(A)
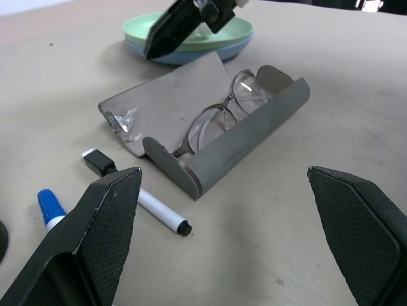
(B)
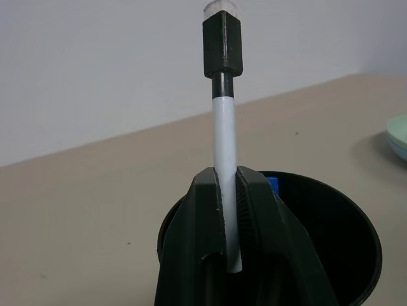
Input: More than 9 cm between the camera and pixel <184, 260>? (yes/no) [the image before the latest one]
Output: yes
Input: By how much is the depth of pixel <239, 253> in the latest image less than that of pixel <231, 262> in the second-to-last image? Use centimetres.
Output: 4.8 cm
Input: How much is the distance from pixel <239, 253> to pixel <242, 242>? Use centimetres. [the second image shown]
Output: 1.2 cm
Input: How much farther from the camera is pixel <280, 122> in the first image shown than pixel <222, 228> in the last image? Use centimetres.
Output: 15.1 cm
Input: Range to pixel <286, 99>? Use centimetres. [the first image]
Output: 21.4 cm
